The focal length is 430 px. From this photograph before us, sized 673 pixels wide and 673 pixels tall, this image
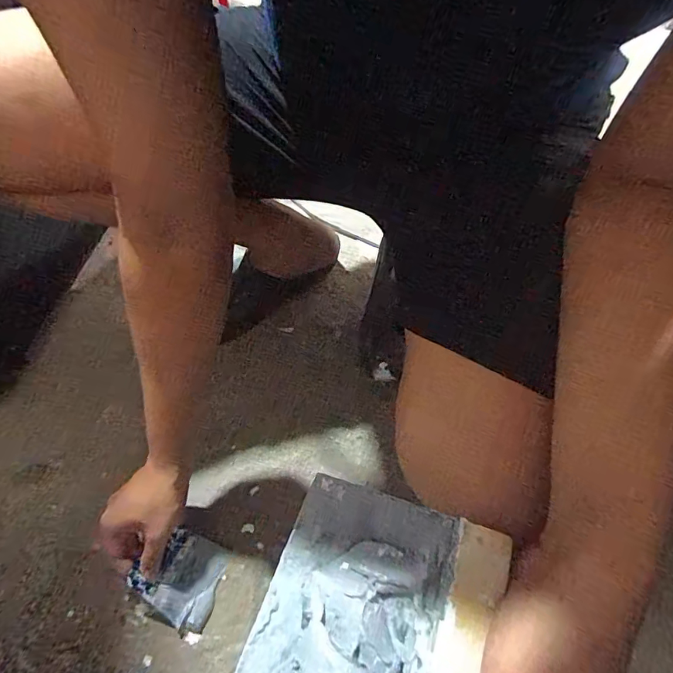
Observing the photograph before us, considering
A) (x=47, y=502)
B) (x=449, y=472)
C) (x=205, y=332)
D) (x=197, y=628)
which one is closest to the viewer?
(x=449, y=472)

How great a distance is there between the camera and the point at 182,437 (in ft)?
1.522

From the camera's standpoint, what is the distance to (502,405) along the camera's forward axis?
0.310 m

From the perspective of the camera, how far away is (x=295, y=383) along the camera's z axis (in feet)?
2.221

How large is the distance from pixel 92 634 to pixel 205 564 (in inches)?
5.60

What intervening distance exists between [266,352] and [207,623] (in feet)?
1.209

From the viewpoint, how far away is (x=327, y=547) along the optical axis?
0.782ft

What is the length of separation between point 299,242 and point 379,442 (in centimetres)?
34.8

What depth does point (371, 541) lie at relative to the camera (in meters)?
0.237

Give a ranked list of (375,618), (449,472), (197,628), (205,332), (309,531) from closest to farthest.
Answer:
(375,618) < (309,531) < (449,472) < (205,332) < (197,628)

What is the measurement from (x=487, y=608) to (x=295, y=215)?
0.616 metres

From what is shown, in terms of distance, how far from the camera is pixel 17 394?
636 millimetres

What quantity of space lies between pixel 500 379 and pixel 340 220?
0.600 metres

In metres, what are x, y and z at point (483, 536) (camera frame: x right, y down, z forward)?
(0.079, 0.108, 0.232)

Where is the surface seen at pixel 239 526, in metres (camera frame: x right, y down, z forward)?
(-0.127, 0.249, 0.563)

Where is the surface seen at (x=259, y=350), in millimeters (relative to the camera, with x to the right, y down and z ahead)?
(-124, 23, 694)

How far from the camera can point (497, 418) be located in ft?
1.019

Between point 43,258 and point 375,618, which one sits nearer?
point 375,618

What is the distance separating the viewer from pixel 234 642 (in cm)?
49.9

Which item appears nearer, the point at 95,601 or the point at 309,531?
the point at 309,531

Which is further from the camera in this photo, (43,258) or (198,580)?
(43,258)

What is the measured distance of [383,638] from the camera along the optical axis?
0.682ft

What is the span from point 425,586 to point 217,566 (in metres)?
0.394
